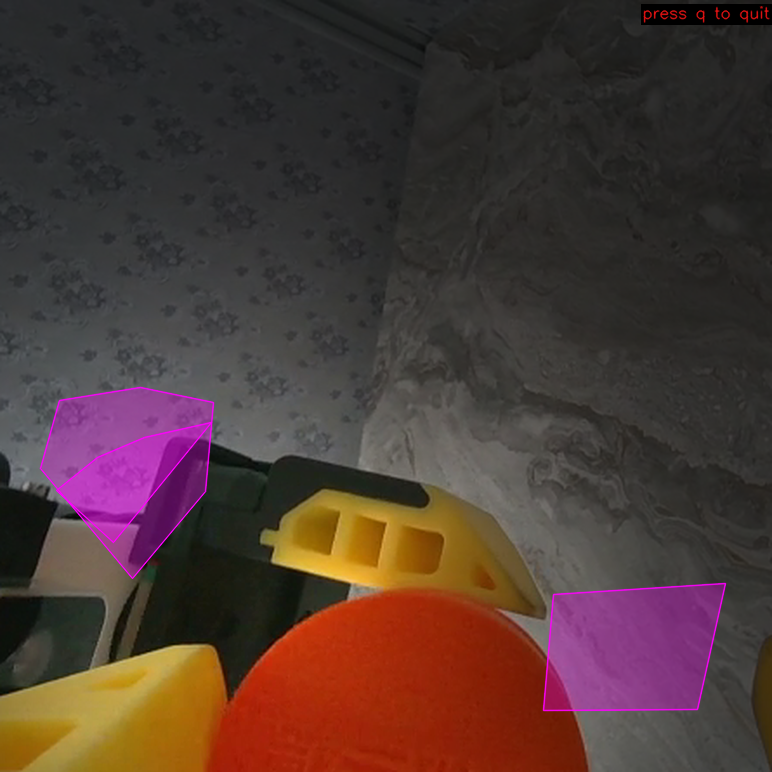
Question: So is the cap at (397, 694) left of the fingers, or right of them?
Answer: Left.

